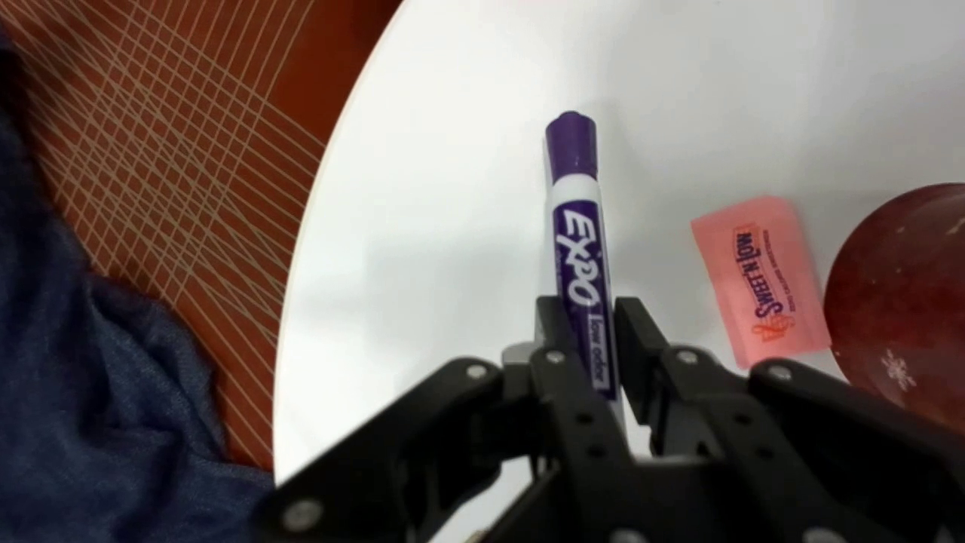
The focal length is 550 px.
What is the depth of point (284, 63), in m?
0.478
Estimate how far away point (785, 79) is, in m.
0.201
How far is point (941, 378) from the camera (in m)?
0.151
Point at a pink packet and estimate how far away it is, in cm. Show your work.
Location: (749, 236)
Endpoints: (716, 297), (811, 266)
Span in the image = √((811 - 716)² + (297 - 266)²) = 100 px
Real span ≈ 3.4 cm
Depth = focal length × real span / span in the image = 550 × 3.4 / 100 = 18.7 cm
